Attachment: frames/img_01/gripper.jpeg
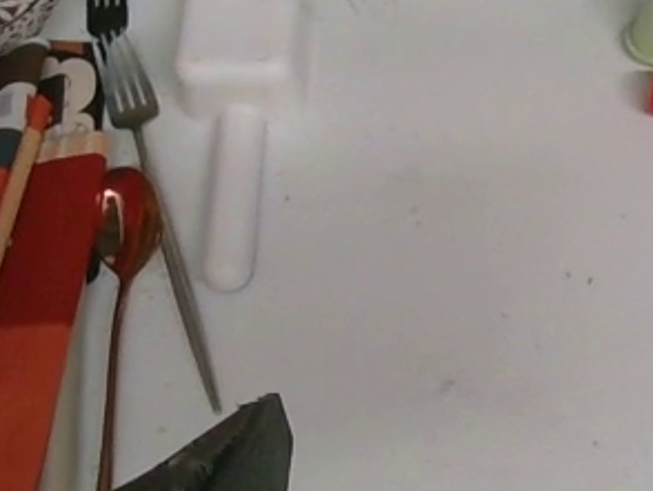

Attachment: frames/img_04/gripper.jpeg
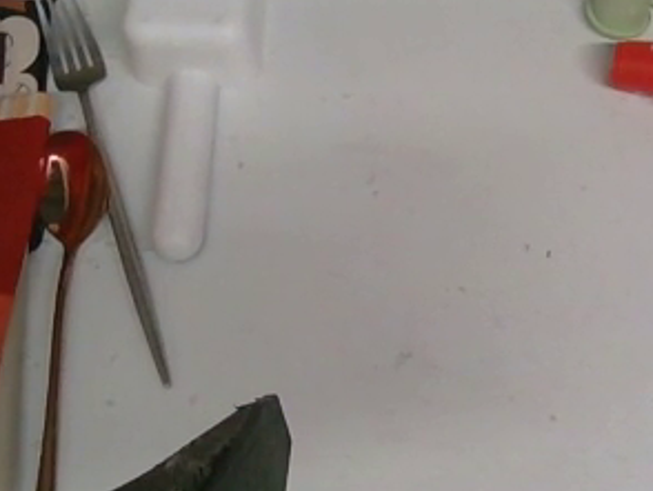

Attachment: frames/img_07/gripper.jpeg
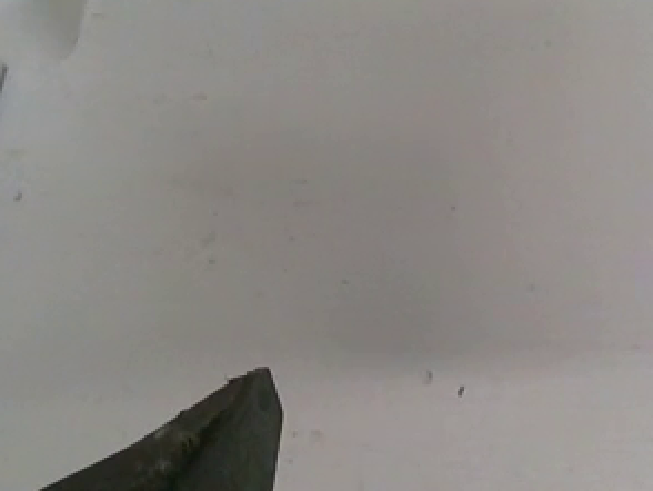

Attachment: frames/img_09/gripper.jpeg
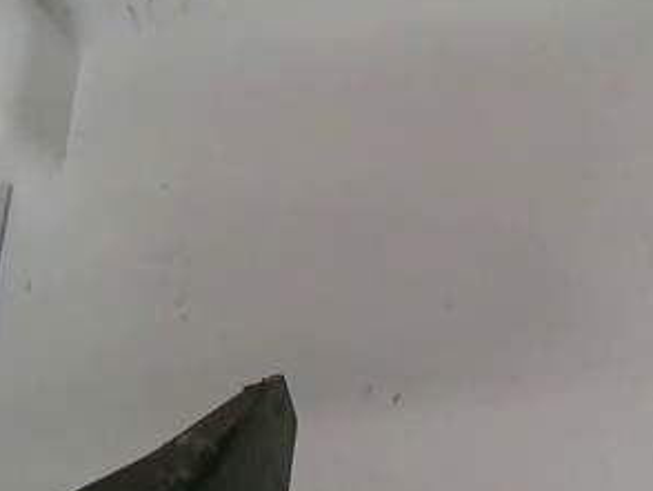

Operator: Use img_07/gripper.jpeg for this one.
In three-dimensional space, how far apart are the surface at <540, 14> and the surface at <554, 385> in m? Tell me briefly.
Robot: About 0.135 m apart.
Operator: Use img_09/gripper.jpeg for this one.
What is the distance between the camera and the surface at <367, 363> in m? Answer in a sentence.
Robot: It's about 0.334 m away.
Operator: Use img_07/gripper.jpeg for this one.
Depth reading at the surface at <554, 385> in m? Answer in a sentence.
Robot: The camera is 0.274 m from the surface at <554, 385>.
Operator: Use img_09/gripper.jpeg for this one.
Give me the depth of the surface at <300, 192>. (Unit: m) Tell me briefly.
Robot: Close to 0.366 m.
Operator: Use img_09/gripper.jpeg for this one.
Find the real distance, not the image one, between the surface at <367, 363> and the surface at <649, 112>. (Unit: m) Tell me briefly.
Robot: Somewhere around 0.154 m.
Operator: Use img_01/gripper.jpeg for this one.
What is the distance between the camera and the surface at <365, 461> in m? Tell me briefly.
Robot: About 0.402 m from the camera.
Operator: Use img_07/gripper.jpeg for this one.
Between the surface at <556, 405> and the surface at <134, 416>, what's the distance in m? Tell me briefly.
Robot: Looks like 0.134 m.
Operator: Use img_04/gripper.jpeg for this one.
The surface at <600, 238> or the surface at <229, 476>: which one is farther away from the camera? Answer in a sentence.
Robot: The surface at <600, 238> is more distant.
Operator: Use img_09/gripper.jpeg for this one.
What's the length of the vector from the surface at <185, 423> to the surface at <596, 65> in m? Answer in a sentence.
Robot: It comes to 0.222 m.
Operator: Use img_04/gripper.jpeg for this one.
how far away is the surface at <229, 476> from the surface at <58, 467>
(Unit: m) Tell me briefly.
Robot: Around 0.313 m.
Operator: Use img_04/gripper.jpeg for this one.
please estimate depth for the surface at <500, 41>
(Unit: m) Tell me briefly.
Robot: About 0.480 m.
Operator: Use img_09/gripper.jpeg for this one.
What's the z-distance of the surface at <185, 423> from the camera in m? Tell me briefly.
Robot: 0.340 m.
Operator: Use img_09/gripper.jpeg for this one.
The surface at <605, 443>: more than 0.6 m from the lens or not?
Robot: No.
